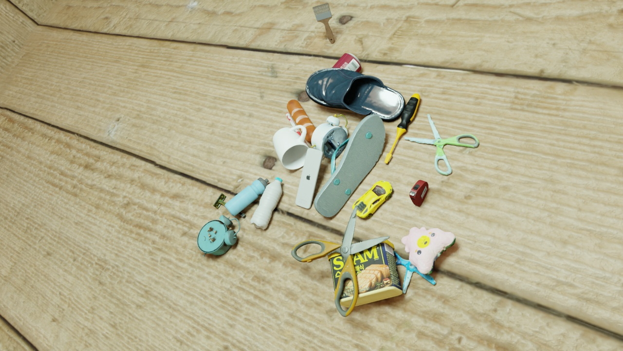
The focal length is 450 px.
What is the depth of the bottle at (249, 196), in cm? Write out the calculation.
Edges: (228, 211), (267, 179)
Real span across the view ≈ 13.1 cm
Span in the image = √((267 − 228)² + (211 − 179)²) = 50 px
Distance from the camera = focal length × real span / span in the image = 450 × 13.1 / 50 = 117.9 cm
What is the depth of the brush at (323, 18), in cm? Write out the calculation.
Edges: (320, 4), (332, 43)
Real span across the view ≈ 11.6 cm
Span in the image = √((332 − 320)² + (43 − 4)²) = 41 px
Distance from the camera = focal length × real span / span in the image = 450 × 11.6 / 41 = 127.3 cm
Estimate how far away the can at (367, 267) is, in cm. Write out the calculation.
Edges: (333, 282), (396, 267)
Real span across the view ≈ 13.4 cm
Span in the image = √((396 − 333)² + (282 − 267)²) = 65 px
Distance from the camera = focal length × real span / span in the image = 450 × 13.4 / 65 = 92.8 cm
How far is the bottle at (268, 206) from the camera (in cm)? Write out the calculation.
Edges: (279, 177), (256, 227)
Real span across the view ≈ 14.0 cm
Span in the image = √((279 − 256)² + (227 − 177)²) = 55 px
Distance from the camera = focal length × real span / span in the image = 450 × 14.0 / 55 = 114.5 cm
